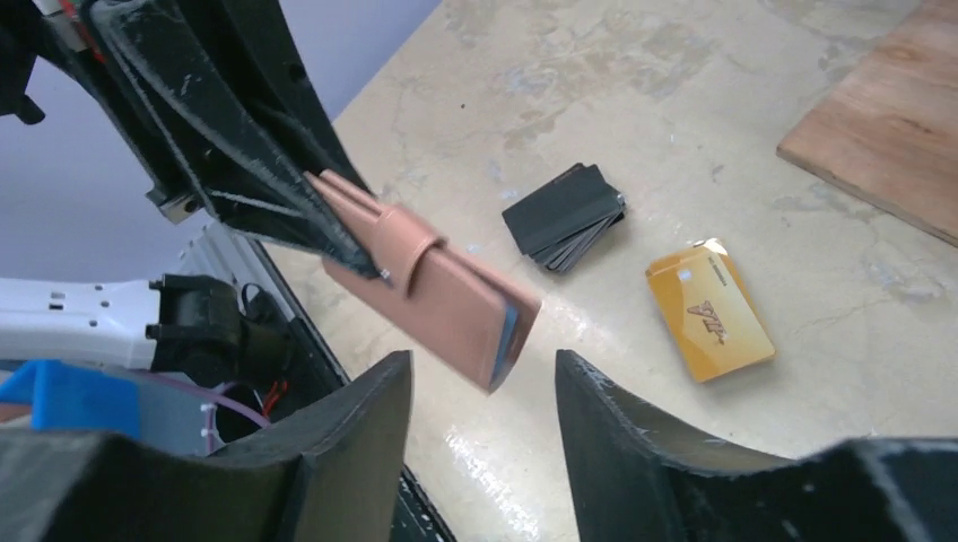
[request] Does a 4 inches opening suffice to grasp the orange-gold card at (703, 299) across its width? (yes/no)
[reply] yes
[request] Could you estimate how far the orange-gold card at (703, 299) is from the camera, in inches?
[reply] roughly 13.7 inches
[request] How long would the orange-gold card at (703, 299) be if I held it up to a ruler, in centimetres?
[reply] roughly 9.3 centimetres
